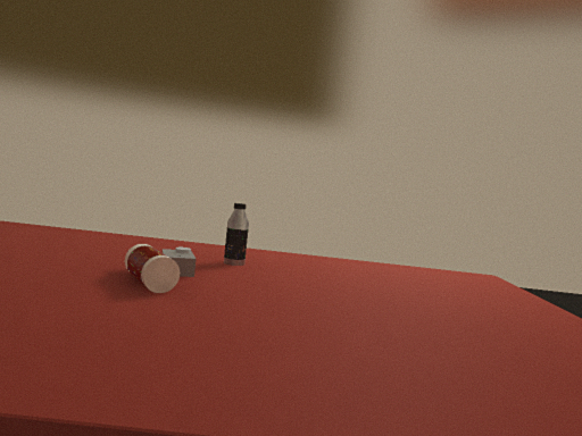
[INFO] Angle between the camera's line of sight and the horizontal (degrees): 5
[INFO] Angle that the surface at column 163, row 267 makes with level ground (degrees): 90
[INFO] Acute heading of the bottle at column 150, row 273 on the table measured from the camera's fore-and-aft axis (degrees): 34
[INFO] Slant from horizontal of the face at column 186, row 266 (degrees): 90
